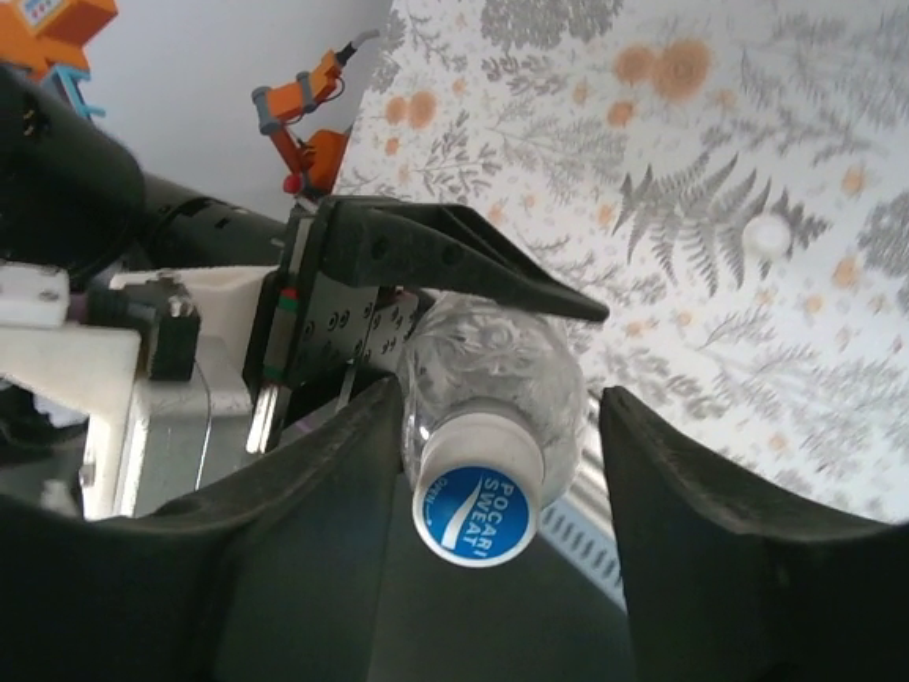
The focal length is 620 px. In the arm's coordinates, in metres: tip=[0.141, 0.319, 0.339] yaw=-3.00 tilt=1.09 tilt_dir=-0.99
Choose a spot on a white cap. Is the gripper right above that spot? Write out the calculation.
White cap: pixel (478, 495)
Where the gripper would land: (824, 368)
Error right in the image ≈ 0.003 m
Error up in the image ≈ -0.022 m
Image right, in the arm's axes = (cos(yaw), sin(yaw)) = (cos(-3.00), sin(-3.00)) = (-0.990, -0.141)
Image up, in the arm's axes = (-sin(yaw), cos(yaw)) = (0.141, -0.990)
Move = error right × image right + error up × image up = 0.003 × (-0.990, -0.141) + (-0.022) × (0.141, -0.990) = (-0.006, 0.021) m
Target = tip + move = (0.141, 0.319) + (-0.006, 0.021) = (0.135, 0.340) m
Distance to move = √((-0.006)² + 0.021²) = 0.022 m
Lined up (within 0.02 m)? 0.022 ≥ 0.02, so no
